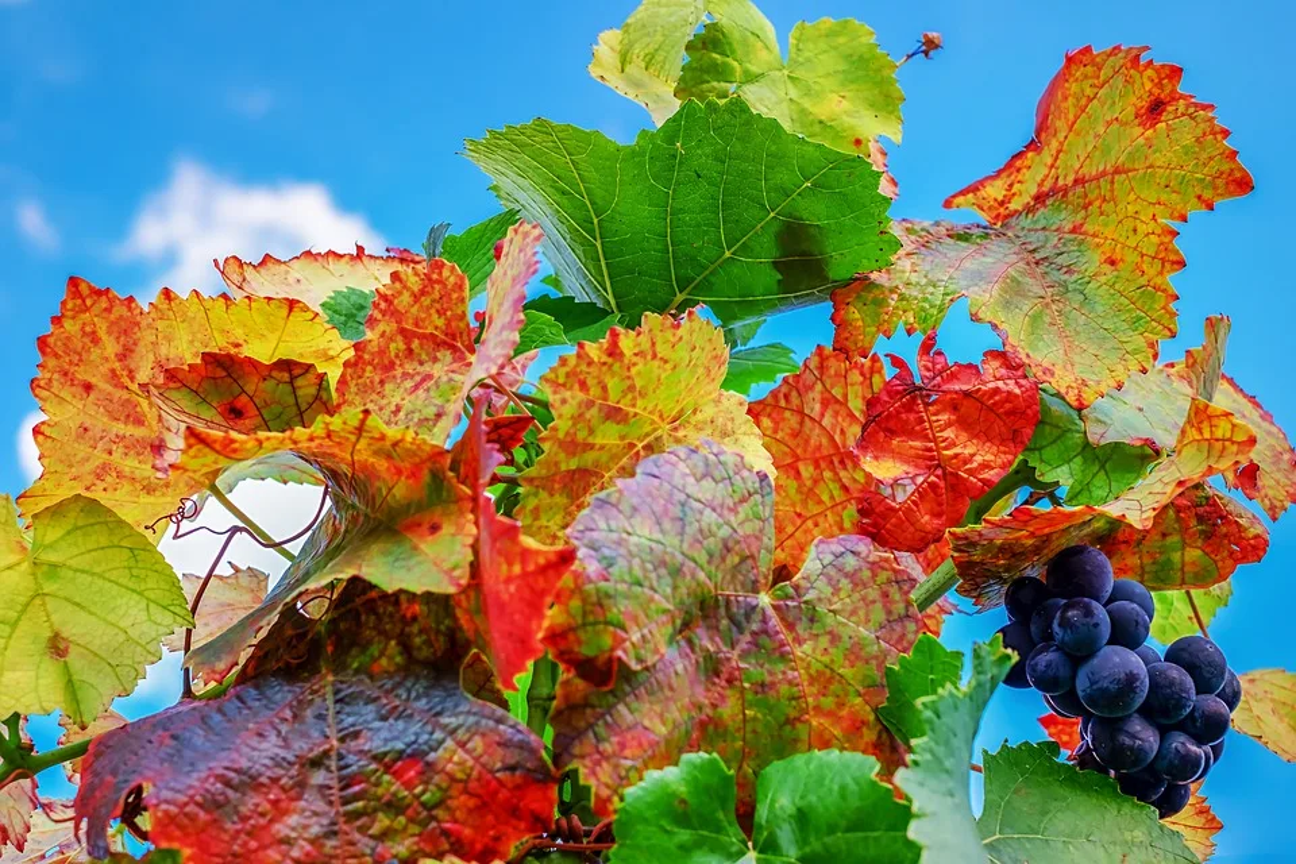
Along its longest axis, how long is the red vine leaf at pixel (1069,230)?
(A) 18.5 centimeters (B) 12.6 centimeters (C) 8.6 centimeters (D) 27.3 centimeters
Answer: B
Tell me the width of the leaf stem at pixel (250,523) in the real world.
Answer: 0.3 centimeters.
